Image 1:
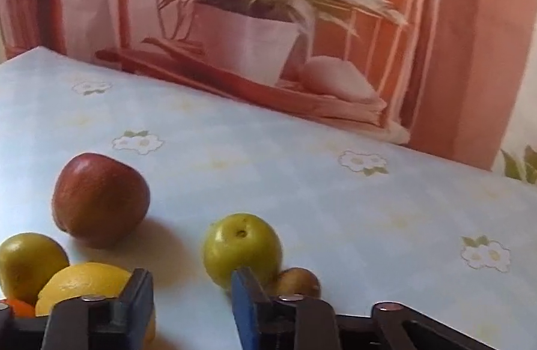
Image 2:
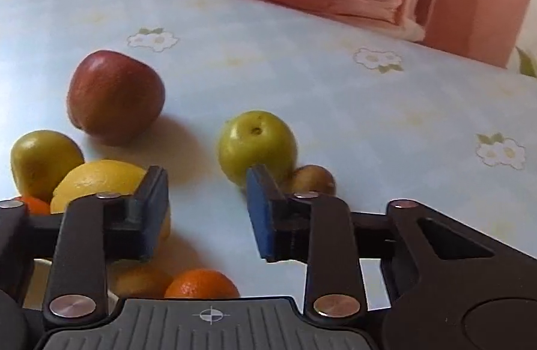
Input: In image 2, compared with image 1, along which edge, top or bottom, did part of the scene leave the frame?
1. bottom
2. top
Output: 2
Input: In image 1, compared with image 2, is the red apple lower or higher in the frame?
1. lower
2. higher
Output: 1
